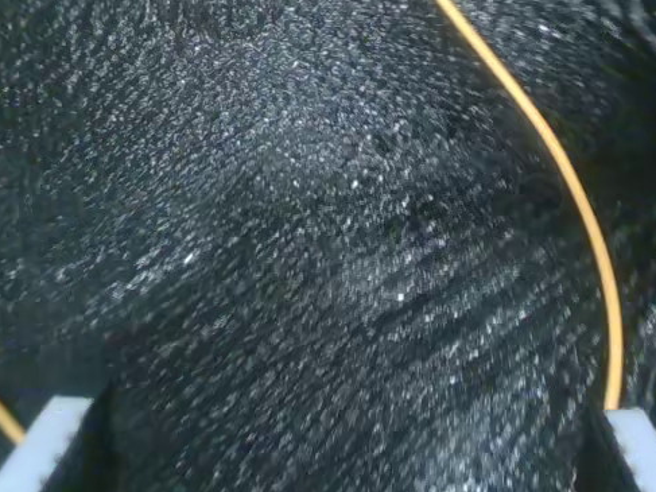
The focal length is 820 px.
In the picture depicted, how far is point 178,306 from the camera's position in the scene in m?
0.410

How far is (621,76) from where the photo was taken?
0.422m

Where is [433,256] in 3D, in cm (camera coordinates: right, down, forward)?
(5.3, 0.5, 41.3)

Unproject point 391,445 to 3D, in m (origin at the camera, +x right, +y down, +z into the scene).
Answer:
(0.031, 0.097, 0.403)

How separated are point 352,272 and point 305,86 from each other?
0.099 meters

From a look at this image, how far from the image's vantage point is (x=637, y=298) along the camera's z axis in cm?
41.2

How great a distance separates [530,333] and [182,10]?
24.1 centimetres

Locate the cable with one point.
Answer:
(519, 95)

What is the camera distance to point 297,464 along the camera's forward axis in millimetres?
402

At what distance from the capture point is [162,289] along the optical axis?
41.1cm

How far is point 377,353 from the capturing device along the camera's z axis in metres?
0.408

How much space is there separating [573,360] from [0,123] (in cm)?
30.8

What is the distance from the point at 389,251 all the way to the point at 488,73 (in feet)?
0.349

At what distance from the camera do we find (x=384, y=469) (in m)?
0.402

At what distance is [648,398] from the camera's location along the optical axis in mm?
406
